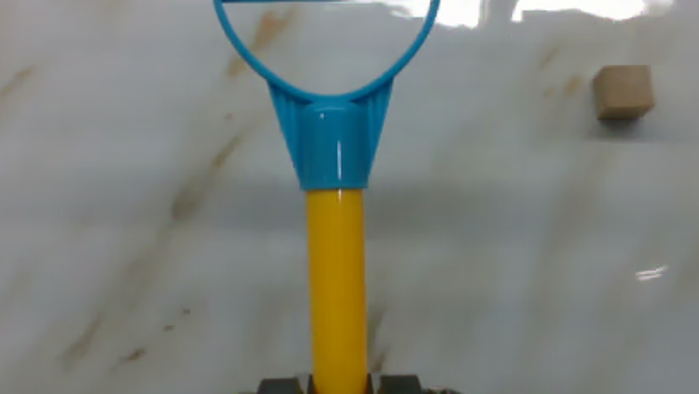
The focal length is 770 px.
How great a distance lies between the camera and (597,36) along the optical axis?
1.168ft

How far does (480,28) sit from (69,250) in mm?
210

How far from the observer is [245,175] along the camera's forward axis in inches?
13.57

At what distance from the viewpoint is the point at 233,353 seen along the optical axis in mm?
331

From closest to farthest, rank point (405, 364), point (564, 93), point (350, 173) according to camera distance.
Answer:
point (350, 173) < point (405, 364) < point (564, 93)

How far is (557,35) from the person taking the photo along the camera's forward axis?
0.36m

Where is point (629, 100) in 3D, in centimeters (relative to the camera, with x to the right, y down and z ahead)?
(12.0, -4.2, 33.1)

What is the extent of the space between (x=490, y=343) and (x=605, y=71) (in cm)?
12.7

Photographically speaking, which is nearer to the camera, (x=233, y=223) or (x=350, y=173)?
(x=350, y=173)

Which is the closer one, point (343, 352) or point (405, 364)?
point (343, 352)

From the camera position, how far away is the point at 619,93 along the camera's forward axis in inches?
13.07

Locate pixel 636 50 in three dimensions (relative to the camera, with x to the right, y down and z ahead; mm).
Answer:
(132, -67, 355)

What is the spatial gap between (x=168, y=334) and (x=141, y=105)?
0.10 meters

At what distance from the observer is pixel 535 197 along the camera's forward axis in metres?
0.34

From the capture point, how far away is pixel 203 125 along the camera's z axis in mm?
349

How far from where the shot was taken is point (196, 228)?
0.34m

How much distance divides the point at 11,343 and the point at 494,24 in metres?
0.26

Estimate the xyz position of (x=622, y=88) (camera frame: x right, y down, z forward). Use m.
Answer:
(0.118, -0.047, 0.332)

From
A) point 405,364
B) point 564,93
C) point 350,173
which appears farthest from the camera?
point 564,93

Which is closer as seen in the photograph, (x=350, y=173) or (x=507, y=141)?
(x=350, y=173)

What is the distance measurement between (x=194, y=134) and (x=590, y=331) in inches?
7.60

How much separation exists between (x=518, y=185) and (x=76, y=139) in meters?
0.20

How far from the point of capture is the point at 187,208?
0.34m
